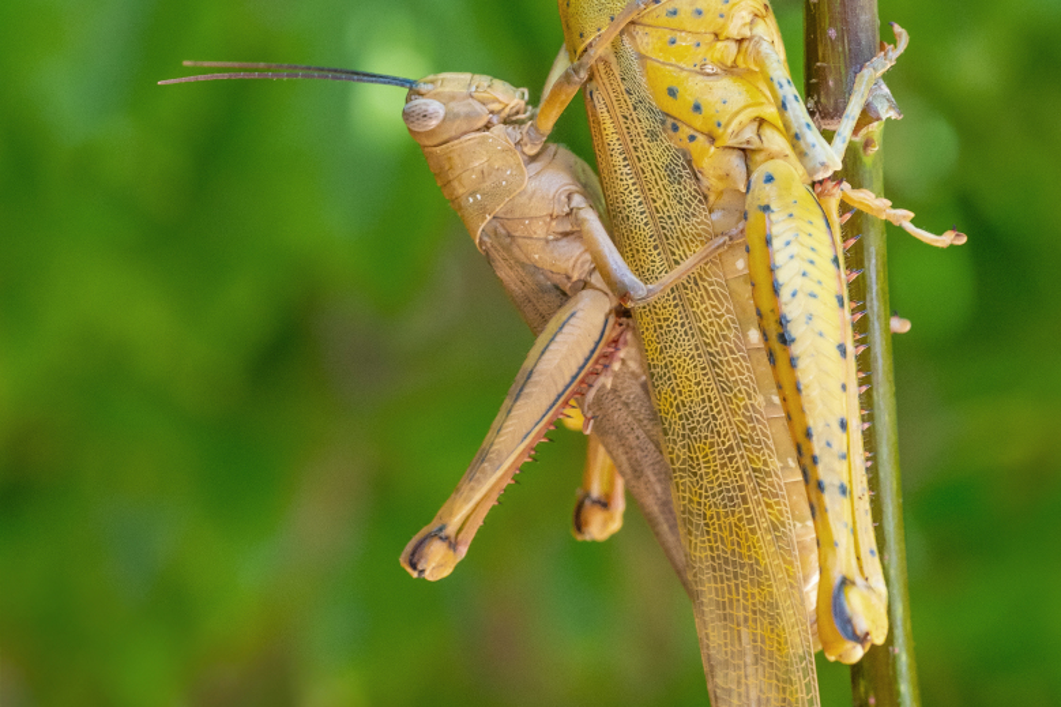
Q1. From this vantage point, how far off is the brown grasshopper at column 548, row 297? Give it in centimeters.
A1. 15.2

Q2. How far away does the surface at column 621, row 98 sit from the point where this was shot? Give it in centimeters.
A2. 14.9

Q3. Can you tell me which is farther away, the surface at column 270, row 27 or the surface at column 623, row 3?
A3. surface at column 270, row 27

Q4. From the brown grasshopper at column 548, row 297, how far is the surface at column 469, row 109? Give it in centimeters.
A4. 1.4

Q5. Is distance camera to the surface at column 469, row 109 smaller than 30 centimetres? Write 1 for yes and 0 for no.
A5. 1

